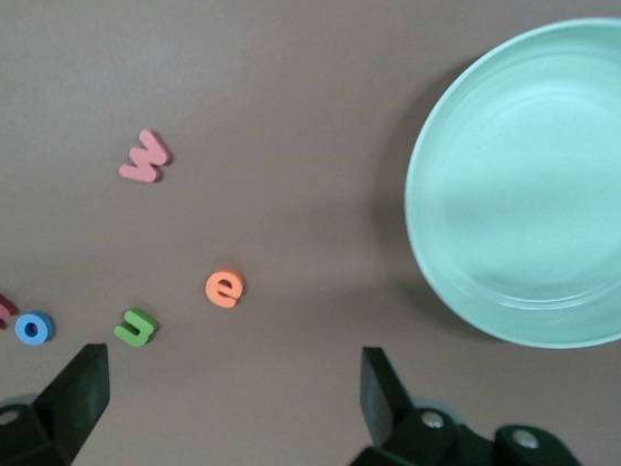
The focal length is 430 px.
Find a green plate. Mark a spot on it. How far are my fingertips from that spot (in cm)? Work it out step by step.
Where the fingertips would meet: pixel (238, 357), depth ≈ 16.4 cm
Green plate: pixel (513, 186), depth ≈ 27.6 cm
Forward = object depth - fingertip depth = 27.6 - 16.4 = 11.2 cm
Right of the fingertips ≈ 17.0 cm
Down from the fingertips ≈ -6.8 cm
Total distance = √(forward² + right² + down²) = √(11.2² + 17.0² + (-6.8)²) = 21.5 cm
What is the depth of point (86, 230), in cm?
31.1
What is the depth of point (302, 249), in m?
0.301
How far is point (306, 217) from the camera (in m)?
0.297
